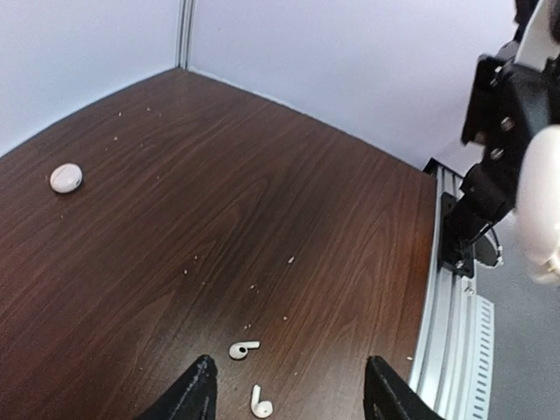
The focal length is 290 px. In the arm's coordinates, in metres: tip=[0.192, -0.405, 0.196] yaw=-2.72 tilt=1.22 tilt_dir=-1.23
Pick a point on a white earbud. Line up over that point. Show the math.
White earbud: pixel (261, 409)
Spot straight below the gripper: below the image
Offset right in the image ≈ 0.012 m
Offset up in the image ≈ 0.011 m
Image right, in the arm's axes = (cos(yaw), sin(yaw)) = (cos(-2.72), sin(-2.72)) = (-0.912, -0.409)
Image up, in the arm's axes = (-sin(yaw), cos(yaw)) = (0.409, -0.912)
Move = offset right × image right + offset up × image up = 0.012 × (-0.912, -0.409) + 0.011 × (0.409, -0.912) = (-0.006, -0.015) m
Target = tip + move = (0.192, -0.405) + (-0.006, -0.015) = (0.186, -0.420) m
Length of the move = √((-0.006)² + (-0.015)²) = 0.016 m
Lined up already (within 0.02 m)? 0.016 < 0.02, so yes
